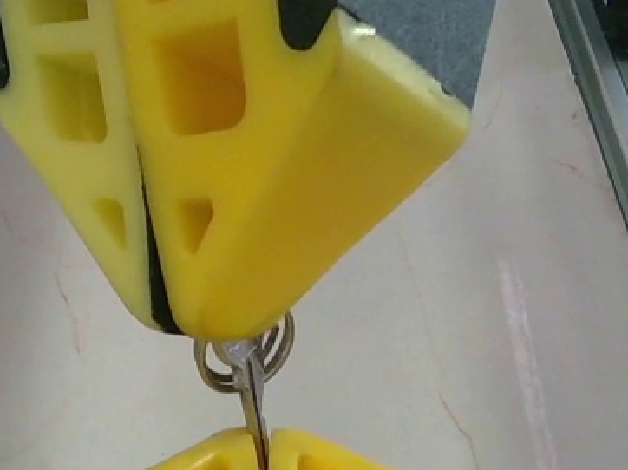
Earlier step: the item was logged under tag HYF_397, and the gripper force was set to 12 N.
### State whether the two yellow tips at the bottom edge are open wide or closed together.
Closed together

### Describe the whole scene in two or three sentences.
Two yellow, wedge-shaped fingers with square cutouts and black edging fill the upper part of the view, above a pale surface with thin reddish veins. Below them is a thin metal piece with metal rings around it, and its lower end sits between two more yellow tips at the bottom edge. A blue-grey patch and a metallic strip show toward the upper right.

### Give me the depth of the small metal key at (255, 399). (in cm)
9.0cm.

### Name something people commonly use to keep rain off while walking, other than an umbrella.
A raincoat

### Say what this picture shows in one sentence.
Yellow gripper-like fingers and a thin metal piece with rings are seen over a pale, veined surface.

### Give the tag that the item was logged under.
The item was logged under tag HYF_397.

